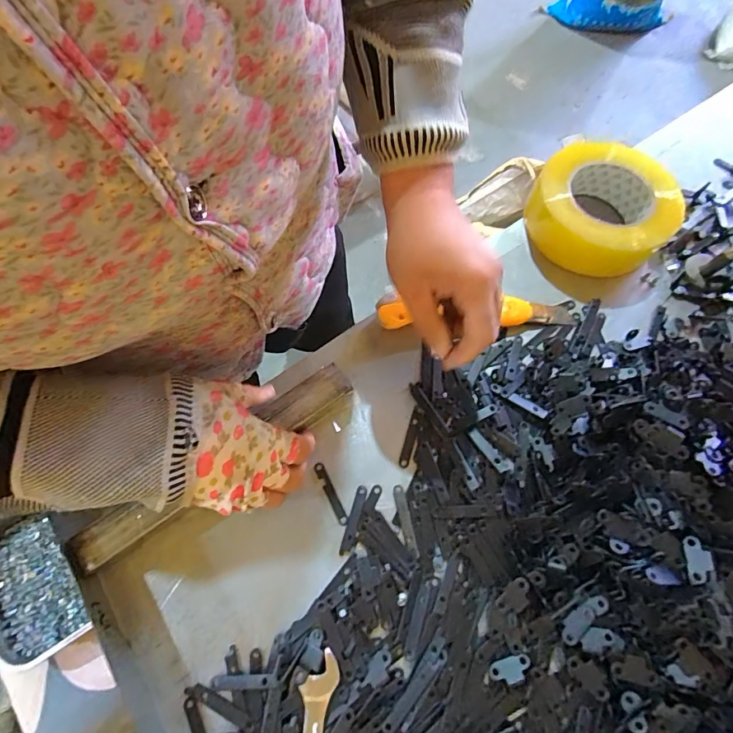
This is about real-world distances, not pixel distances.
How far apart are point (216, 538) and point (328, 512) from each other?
9.0 centimetres

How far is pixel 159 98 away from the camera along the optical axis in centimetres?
15.5

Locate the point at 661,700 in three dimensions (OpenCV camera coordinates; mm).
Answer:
(195, 220, 331)

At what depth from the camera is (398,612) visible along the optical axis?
34.9cm

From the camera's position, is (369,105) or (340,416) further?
(340,416)

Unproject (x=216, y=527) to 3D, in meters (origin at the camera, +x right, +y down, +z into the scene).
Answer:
(-0.121, 0.127, 0.360)

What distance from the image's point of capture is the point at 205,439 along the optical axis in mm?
293

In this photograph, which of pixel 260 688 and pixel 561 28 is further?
pixel 561 28

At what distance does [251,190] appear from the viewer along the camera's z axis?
8.64 inches

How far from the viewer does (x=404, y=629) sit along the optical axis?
1.141 ft

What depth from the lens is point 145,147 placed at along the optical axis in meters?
0.162

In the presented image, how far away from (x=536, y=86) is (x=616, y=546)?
2034 mm

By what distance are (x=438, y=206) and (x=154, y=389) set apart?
0.228m

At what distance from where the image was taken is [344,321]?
0.817 meters

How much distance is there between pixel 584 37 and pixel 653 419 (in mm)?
2092

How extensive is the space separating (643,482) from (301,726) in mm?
294

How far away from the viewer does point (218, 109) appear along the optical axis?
17.5 centimetres

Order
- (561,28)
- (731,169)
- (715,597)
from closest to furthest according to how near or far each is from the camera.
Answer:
(715,597) < (731,169) < (561,28)

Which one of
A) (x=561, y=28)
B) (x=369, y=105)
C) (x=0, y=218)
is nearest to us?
(x=0, y=218)

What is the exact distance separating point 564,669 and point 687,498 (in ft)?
0.488

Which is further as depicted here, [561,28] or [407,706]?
[561,28]

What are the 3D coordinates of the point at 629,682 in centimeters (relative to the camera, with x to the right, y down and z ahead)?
(17.4, 20.9, 33.0)

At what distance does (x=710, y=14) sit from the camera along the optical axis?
175.0 cm
